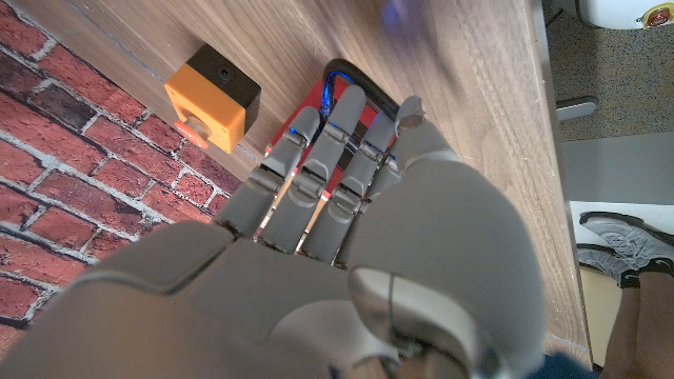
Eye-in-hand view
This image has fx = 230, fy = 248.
Q: At what distance from the camera does pixel x=384, y=143 appear?
A: The scene depth at pixel x=384, y=143 is 13.3 centimetres.
Q: At what distance from the camera does pixel x=181, y=52 appear?
A: The scene depth at pixel x=181, y=52 is 29.2 centimetres.
Q: At what distance from the camera does pixel x=527, y=128 appear?
A: The scene depth at pixel x=527, y=128 is 15.9 centimetres.
Q: At what distance from the camera does pixel x=203, y=242 appear?
A: The scene depth at pixel x=203, y=242 is 6.8 centimetres.
Q: At what distance from the camera does pixel x=75, y=83 appear?
A: The scene depth at pixel x=75, y=83 is 50.7 centimetres.
Q: At what distance from the camera does pixel x=433, y=135 appear?
A: The scene depth at pixel x=433, y=135 is 9.3 centimetres.
